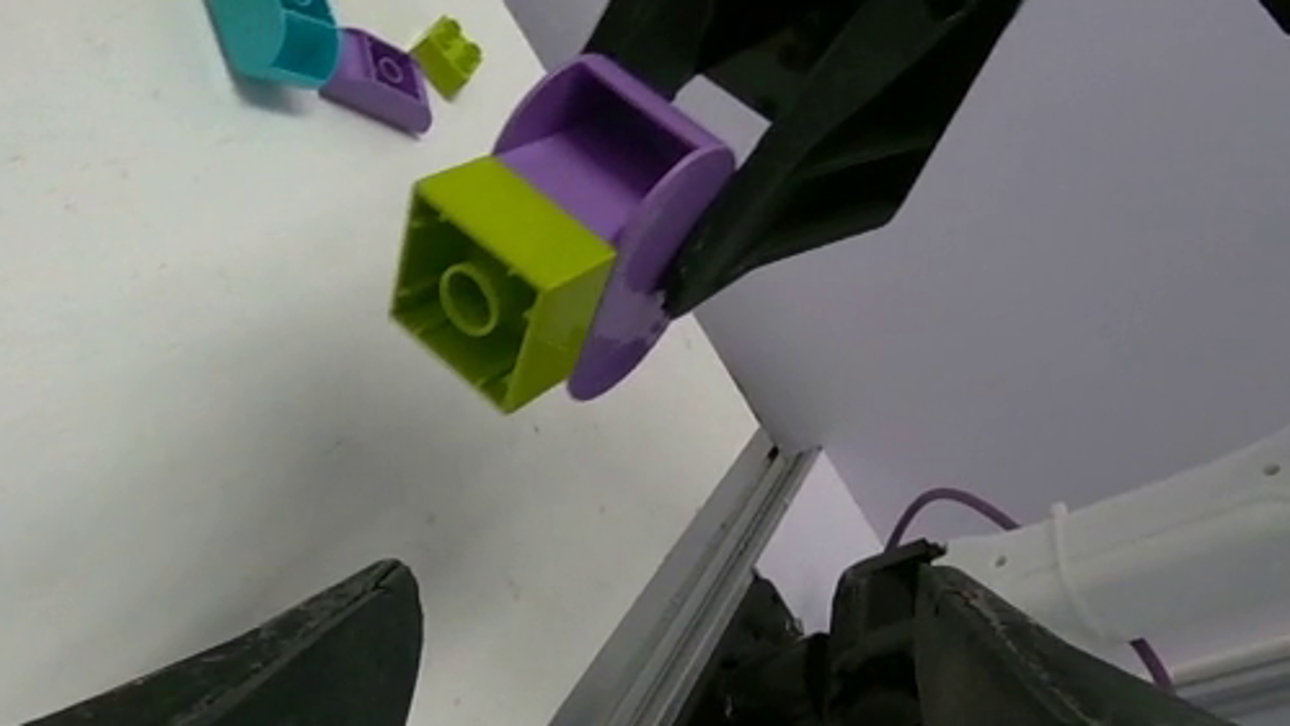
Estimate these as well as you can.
gripper opening for the lime green curved plastic brick @ (502, 275) = 3.8 centimetres
the purple brick @ (376, 81) vs the lime green curved plastic brick @ (502, 275) farther = the purple brick
